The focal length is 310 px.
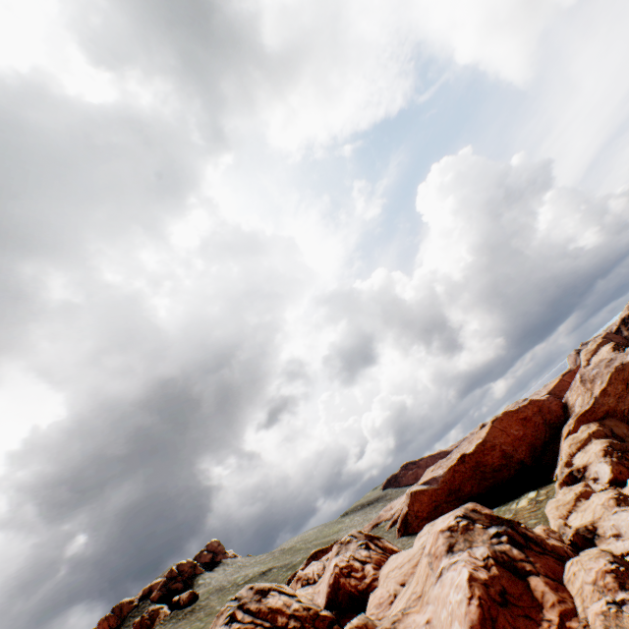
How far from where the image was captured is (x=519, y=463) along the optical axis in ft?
178

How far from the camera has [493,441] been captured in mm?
54969

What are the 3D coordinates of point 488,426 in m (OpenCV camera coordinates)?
(31.98, 20.45, 57.66)

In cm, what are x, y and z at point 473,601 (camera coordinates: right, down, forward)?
(869, 1574, 1722)

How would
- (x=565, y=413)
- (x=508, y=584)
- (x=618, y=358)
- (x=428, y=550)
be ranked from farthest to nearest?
(x=565, y=413) > (x=618, y=358) > (x=428, y=550) > (x=508, y=584)

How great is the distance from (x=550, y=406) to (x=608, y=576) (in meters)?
57.2

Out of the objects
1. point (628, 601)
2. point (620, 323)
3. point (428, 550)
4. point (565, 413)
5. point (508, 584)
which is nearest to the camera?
point (628, 601)

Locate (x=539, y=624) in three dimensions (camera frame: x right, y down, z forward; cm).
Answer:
(1184, 1634, 1658)

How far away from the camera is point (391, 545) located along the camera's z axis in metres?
44.2

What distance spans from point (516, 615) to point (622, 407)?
38646 millimetres

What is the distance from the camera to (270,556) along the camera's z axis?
3103 inches

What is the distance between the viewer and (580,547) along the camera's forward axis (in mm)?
24141

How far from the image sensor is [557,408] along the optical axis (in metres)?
63.7

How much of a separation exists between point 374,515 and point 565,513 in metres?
57.8

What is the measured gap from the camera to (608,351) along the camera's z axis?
67.2 meters

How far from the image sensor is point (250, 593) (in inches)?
1475

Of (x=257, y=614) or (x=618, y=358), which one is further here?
(x=618, y=358)

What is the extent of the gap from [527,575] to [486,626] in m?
5.35

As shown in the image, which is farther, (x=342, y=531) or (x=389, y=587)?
(x=342, y=531)

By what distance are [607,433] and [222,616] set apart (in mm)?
50164

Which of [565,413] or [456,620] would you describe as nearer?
[456,620]

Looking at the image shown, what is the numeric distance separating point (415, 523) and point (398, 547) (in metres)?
8.16

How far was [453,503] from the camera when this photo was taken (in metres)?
53.8
